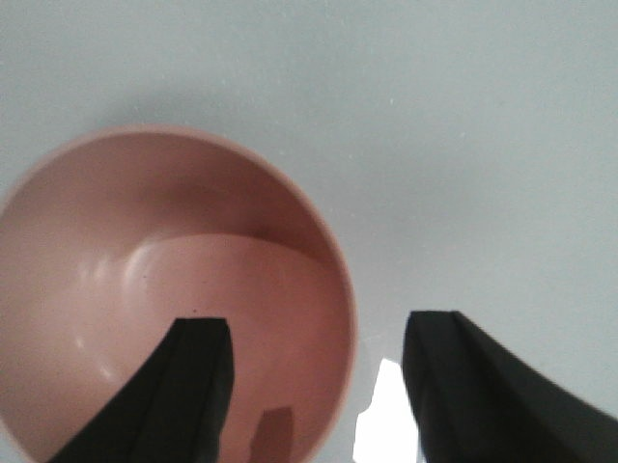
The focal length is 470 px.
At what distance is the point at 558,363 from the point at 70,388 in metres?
0.201

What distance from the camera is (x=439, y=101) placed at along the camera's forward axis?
8.20 inches

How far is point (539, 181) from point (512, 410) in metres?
0.152

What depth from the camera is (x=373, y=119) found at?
211 mm

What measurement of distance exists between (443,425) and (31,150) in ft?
0.720

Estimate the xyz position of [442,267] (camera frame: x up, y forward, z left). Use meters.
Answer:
(-0.021, 0.210, -0.060)

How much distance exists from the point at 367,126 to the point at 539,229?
86 millimetres

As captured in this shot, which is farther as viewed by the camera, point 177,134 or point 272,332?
point 272,332

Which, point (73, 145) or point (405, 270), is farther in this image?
point (405, 270)

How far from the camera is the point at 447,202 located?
209 mm

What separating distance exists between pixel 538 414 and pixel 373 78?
0.545ft

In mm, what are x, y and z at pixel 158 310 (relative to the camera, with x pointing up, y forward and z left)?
(-40, 212, 65)

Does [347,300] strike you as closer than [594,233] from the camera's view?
Yes

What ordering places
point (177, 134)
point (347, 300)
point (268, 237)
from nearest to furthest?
point (177, 134) → point (347, 300) → point (268, 237)

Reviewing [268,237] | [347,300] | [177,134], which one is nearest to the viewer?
[177,134]

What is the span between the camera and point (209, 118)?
0.217 metres

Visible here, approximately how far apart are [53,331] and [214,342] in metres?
0.118

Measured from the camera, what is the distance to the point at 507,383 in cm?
8.0

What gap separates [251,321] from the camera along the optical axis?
20.8cm

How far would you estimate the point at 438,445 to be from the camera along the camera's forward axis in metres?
0.086

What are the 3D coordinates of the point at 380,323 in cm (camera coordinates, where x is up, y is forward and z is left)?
(-4.6, 21.3, -3.4)

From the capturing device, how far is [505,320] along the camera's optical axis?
0.208 metres

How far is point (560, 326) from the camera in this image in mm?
206
